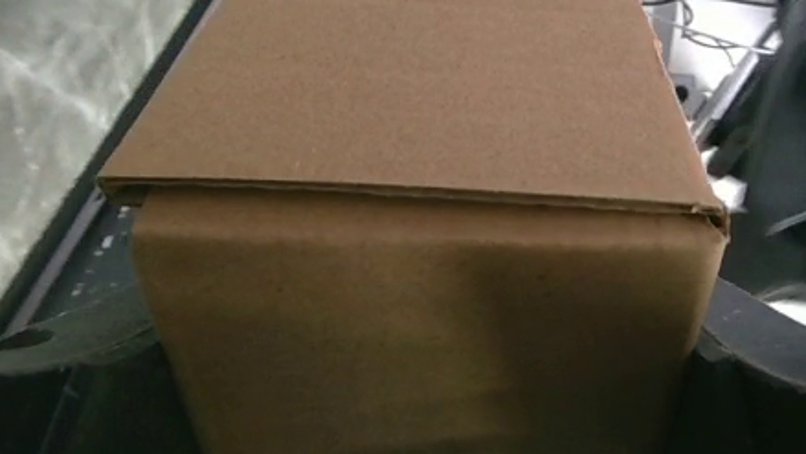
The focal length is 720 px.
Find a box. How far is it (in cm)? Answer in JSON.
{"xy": [432, 227], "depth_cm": 6.6}
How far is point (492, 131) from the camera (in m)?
0.075
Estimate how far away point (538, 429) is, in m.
0.079
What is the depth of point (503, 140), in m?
0.074
